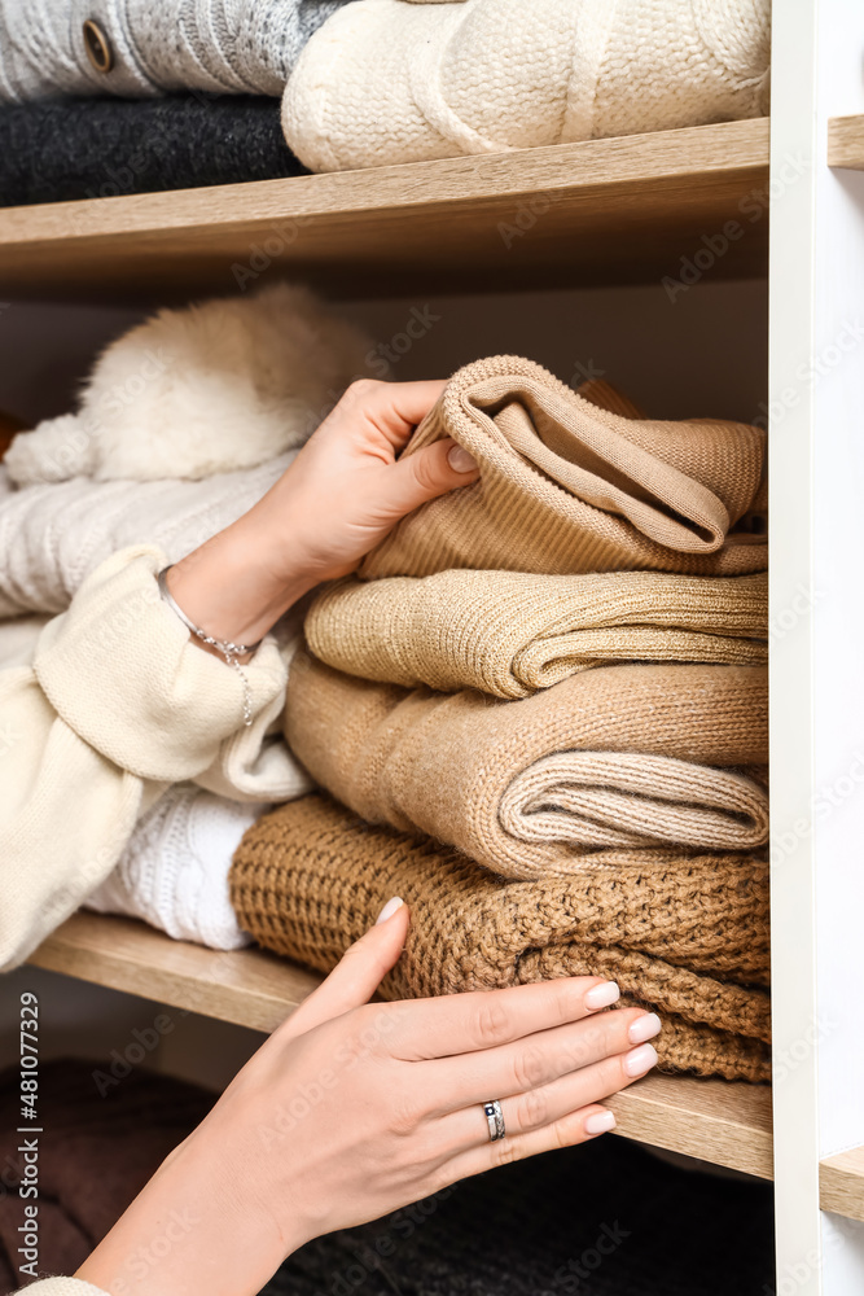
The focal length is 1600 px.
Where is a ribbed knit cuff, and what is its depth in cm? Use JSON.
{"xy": [145, 675], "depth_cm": 85.7}
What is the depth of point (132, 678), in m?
0.86
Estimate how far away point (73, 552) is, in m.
0.93
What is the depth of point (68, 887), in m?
0.89
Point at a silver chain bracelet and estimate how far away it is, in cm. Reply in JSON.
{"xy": [214, 643], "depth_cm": 88.2}
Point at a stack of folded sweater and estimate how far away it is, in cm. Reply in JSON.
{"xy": [548, 725], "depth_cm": 73.8}
